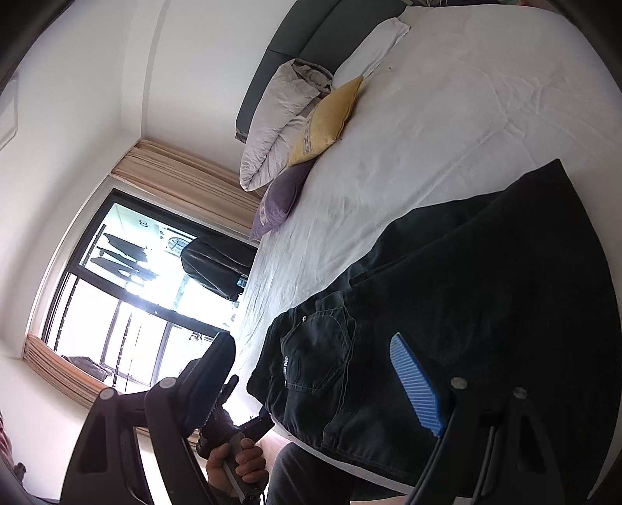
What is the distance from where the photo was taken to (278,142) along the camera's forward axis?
1.398 meters

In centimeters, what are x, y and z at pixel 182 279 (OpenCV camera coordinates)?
(-144.9, 10.7, 247.1)

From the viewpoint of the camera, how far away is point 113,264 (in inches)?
81.59

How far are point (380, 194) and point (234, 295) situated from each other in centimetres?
182.0

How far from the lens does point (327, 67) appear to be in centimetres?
125.2

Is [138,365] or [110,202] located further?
[138,365]

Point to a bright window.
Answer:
[128,288]

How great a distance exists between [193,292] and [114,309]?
1342mm

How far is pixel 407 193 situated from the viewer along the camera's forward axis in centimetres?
31.8

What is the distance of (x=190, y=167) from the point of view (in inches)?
86.75

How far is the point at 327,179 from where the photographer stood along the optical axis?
0.719m

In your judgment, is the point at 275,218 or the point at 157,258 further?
the point at 157,258

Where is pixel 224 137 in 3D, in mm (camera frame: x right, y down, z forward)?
(-868, -1366, 2090)

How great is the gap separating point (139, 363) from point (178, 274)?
1.368 metres

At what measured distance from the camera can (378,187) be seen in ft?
1.323

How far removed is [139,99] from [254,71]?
1.364m

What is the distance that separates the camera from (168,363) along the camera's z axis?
2550mm

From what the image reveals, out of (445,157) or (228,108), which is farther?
(228,108)
